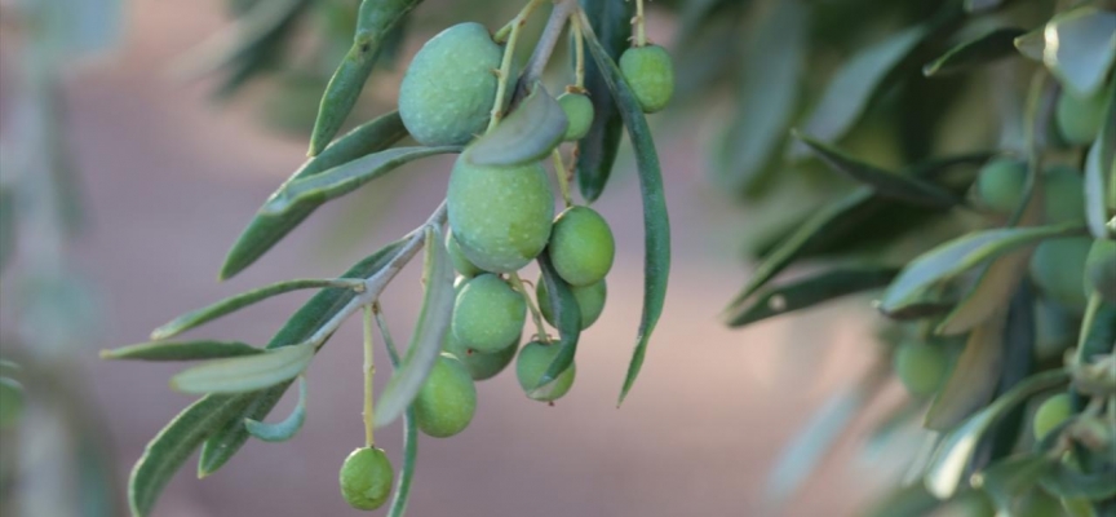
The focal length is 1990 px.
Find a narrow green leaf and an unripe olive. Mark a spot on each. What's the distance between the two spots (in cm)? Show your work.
Narrow green leaf: pixel (652, 203), depth ~ 32.4 cm
Unripe olive: pixel (451, 85), depth ~ 30.8 cm
Difference in the image plane ~ 3.6 cm
Depth difference = 32.4 - 30.8 = 1.6 cm
Straight-line distance = sqrt(difference in the image plane**2 + depth difference**2) = sqrt(3.6**2 + 1.6**2) = 3.9 cm
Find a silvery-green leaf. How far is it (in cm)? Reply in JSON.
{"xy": [246, 371], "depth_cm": 29.1}
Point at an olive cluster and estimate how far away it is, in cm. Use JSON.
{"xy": [500, 237], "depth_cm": 29.6}
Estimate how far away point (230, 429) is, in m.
0.316
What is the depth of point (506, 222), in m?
0.295
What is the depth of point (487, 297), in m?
0.311
